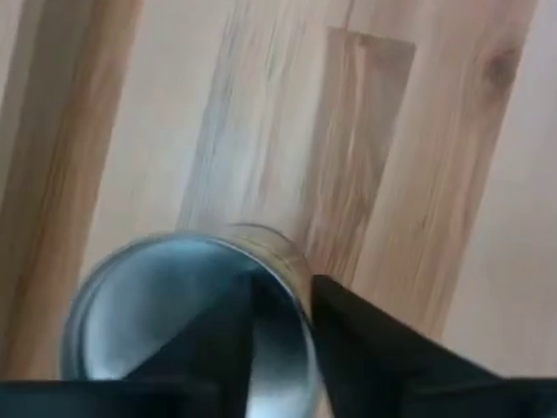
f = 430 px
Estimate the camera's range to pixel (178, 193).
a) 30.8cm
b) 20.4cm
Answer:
b
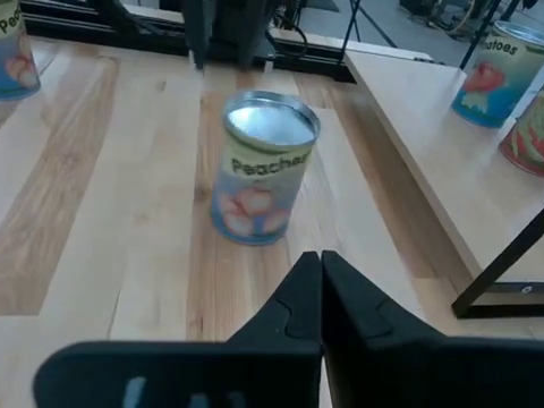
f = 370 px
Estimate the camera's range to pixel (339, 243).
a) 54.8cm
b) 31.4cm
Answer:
b
